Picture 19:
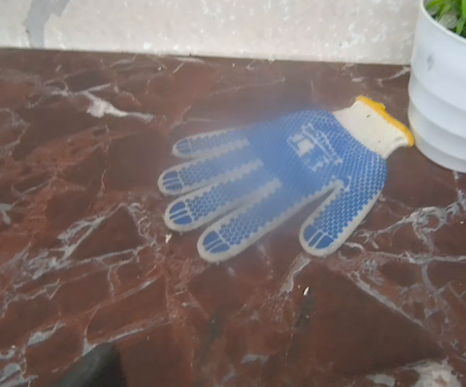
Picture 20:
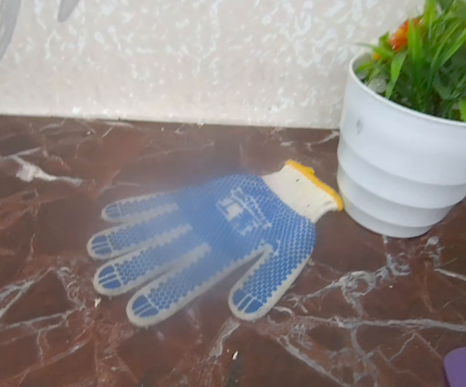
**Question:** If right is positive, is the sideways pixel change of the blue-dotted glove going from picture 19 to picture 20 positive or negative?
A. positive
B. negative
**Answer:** B. negative

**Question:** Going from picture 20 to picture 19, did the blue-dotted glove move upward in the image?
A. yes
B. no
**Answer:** A. yes

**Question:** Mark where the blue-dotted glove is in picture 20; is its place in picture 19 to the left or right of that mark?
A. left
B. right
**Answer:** B. right

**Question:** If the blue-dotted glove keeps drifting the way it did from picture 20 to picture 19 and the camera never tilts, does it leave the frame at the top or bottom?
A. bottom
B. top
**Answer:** B. top

